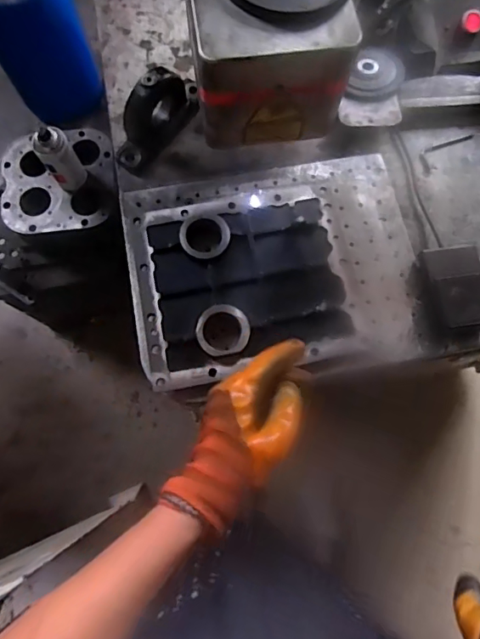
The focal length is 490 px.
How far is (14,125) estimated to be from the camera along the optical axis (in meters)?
1.45

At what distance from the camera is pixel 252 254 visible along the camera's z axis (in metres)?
0.57

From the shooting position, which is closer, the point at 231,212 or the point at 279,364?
the point at 279,364

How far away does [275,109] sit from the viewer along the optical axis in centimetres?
32.4

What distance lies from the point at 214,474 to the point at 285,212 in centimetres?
31.9

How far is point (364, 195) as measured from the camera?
0.61 m

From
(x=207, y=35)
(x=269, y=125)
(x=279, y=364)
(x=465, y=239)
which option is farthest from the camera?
(x=465, y=239)

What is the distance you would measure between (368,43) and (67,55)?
94.1 cm

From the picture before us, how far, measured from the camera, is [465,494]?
124.6 centimetres

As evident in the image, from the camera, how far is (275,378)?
43.7 centimetres

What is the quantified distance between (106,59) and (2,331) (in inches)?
34.67

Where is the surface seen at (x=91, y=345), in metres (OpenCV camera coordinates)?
(-0.395, 0.065, 1.322)

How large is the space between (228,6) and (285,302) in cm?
32.7

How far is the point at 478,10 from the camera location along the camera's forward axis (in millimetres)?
610

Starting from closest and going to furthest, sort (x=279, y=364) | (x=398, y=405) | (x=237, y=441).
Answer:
(x=237, y=441) < (x=279, y=364) < (x=398, y=405)

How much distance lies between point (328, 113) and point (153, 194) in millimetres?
321

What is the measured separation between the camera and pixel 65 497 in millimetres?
1261

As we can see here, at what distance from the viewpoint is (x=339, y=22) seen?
28.0 centimetres

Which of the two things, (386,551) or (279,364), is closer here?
(279,364)

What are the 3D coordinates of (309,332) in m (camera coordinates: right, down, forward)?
(0.078, 0.013, 0.550)

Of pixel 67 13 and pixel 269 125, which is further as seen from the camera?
pixel 67 13

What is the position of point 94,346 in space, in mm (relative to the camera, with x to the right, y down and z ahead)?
(-386, 67, 1321)

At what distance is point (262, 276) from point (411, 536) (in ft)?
3.04
